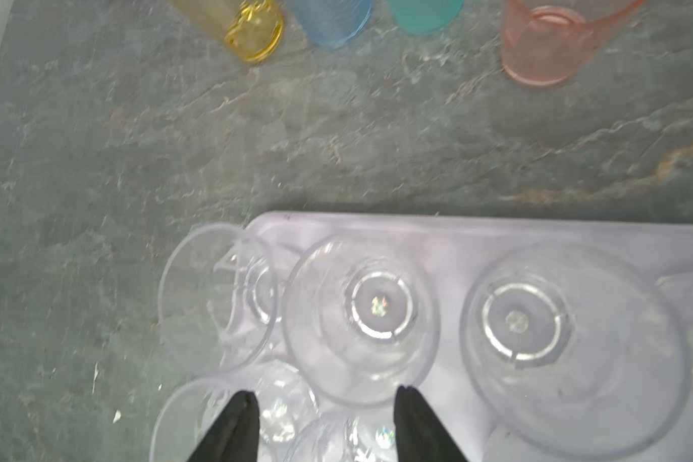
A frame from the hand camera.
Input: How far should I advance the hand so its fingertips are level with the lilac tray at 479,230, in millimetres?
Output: 150 millimeters ahead.
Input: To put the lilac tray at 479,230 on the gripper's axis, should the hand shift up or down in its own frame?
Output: You'd move down.
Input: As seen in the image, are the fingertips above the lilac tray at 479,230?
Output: No.
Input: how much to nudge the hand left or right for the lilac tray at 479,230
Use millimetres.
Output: About 114 millimeters right, I think.
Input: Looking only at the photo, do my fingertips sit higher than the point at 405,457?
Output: Yes.
